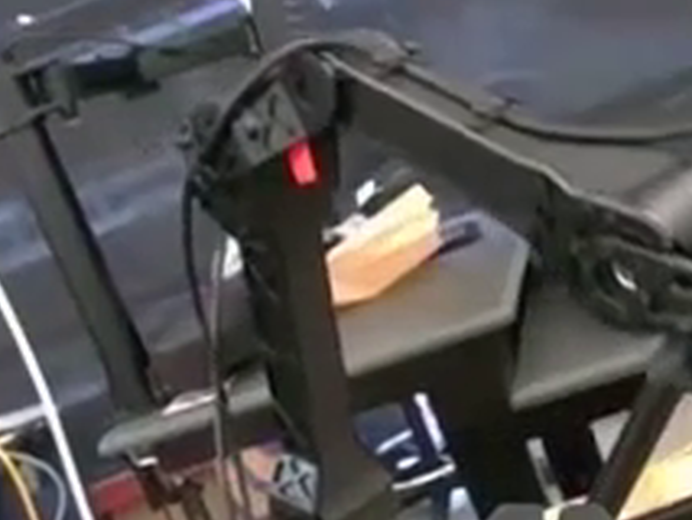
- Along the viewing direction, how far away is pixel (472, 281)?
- 113.4 cm
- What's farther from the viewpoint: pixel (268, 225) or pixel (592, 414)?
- Pixel (592, 414)
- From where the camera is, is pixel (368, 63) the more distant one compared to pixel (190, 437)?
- No
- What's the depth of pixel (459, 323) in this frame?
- 101.3 cm
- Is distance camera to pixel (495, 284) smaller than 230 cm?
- Yes
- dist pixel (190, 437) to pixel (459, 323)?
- 30.3 cm
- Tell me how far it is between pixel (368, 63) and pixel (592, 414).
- 56.6 cm
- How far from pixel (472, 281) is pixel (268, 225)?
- 57.5 cm
